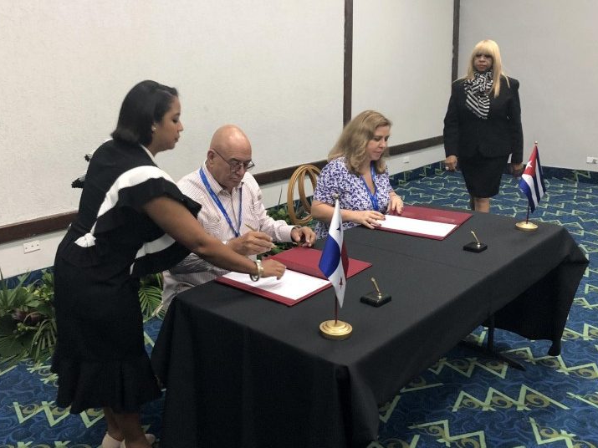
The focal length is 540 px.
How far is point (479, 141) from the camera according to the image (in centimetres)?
418

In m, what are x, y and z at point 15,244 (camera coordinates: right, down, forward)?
(-1.82, 0.13, 3.47)

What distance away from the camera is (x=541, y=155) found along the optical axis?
7334 mm

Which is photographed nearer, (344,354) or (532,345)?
(344,354)

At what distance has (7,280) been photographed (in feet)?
11.3

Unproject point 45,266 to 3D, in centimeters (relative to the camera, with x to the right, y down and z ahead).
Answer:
(-172, 29, 366)

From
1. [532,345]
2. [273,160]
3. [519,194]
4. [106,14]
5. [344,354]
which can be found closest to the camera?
[344,354]

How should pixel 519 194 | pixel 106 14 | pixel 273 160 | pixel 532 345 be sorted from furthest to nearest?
pixel 519 194 → pixel 273 160 → pixel 106 14 → pixel 532 345

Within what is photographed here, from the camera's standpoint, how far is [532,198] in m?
2.44

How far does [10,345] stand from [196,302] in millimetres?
1922

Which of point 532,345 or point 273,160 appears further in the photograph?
point 273,160

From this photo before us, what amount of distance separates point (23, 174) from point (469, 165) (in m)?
3.30

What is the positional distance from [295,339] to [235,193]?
3.43 feet

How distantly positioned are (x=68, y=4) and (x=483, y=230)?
2.95 meters

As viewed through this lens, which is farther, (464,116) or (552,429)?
(464,116)

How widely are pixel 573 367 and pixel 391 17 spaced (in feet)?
16.4

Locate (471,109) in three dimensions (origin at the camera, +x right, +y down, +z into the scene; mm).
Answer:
(1341, -888, 4162)

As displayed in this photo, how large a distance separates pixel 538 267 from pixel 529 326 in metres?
0.67

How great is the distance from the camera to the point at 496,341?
295 cm

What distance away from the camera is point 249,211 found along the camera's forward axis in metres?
2.38

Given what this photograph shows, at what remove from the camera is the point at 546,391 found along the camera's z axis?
2.47 m

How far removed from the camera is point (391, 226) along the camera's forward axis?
2.45 m

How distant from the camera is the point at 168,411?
1675 mm
